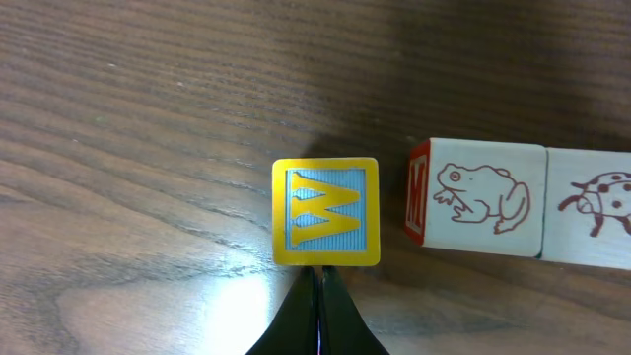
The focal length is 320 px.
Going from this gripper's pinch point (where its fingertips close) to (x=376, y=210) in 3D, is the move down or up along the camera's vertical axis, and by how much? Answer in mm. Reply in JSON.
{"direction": "up", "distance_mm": 25}

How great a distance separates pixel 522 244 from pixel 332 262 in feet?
0.164

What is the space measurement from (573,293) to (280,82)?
12.8 cm

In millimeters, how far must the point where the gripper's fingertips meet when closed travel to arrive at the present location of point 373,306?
33

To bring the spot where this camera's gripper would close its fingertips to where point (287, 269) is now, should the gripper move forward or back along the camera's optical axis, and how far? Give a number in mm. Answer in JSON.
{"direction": "forward", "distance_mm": 24}

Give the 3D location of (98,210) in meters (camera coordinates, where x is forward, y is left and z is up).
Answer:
(0.128, 0.086, -0.014)

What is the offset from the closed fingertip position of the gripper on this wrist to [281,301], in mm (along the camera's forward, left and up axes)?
(24, 11, -12)

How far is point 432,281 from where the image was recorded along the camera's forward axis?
0.114 metres

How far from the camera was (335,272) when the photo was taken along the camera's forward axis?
86mm

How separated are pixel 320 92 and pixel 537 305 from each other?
0.352ft

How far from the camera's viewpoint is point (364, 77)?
119 millimetres

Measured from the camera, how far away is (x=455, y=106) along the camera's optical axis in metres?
0.115

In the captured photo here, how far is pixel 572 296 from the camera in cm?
10.9

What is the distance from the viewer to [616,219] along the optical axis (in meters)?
0.080

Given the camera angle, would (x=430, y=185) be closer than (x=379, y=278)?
Yes

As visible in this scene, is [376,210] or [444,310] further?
[444,310]

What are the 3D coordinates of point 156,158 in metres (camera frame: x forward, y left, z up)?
(0.126, 0.062, 0.007)

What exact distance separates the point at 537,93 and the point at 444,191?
6.3 centimetres

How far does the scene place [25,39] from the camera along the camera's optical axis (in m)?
0.134

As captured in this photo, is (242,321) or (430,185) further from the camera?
(242,321)

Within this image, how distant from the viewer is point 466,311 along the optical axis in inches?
4.41

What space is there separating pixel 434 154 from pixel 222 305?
0.093m

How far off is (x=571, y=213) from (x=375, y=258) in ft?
0.169

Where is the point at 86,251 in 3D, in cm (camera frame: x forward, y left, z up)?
(12.8, 9.1, -3.1)

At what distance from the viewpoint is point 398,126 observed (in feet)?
0.384
